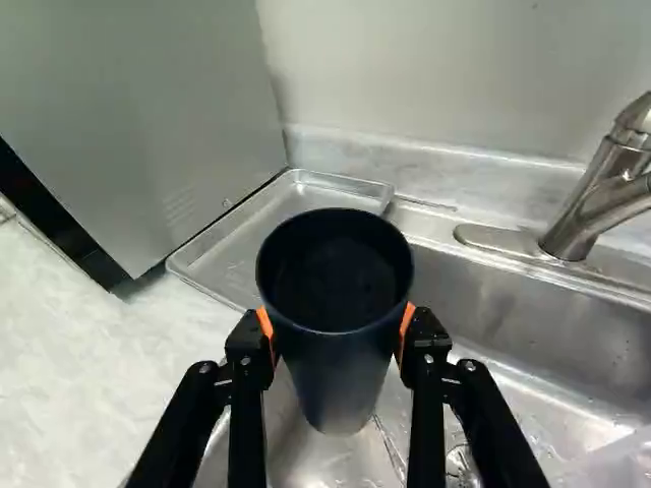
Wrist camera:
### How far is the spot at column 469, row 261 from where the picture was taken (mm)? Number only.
351

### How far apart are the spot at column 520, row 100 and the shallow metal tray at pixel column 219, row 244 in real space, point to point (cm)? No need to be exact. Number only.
49

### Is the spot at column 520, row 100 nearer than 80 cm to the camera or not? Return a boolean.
True

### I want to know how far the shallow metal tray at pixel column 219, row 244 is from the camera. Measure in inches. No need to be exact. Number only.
16

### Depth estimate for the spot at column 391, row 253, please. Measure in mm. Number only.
139

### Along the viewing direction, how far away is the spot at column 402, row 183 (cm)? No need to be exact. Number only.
46

